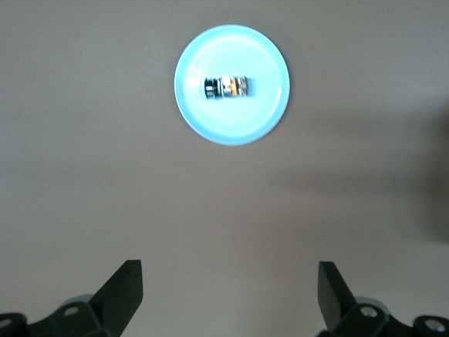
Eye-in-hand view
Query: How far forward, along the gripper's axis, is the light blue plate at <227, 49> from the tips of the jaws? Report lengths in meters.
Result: Still 0.332 m.
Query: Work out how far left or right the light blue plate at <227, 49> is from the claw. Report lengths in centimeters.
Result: Just about 2.6 cm left.
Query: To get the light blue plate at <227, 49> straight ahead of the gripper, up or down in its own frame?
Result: Shift up.
